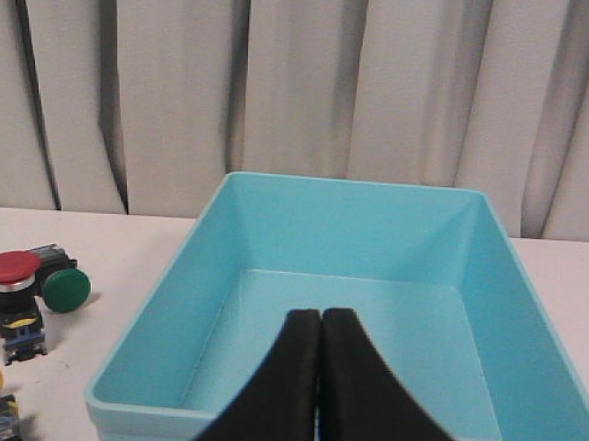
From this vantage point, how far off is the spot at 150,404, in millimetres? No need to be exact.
about 358 mm

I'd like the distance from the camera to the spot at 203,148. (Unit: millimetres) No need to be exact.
about 651 mm

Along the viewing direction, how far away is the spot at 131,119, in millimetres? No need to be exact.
about 639 mm

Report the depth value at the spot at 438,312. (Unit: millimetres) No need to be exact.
about 533 mm

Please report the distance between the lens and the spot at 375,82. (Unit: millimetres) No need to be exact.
about 602 mm

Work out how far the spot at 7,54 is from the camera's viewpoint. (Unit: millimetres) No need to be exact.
about 617 mm

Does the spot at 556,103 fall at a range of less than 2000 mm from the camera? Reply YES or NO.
YES

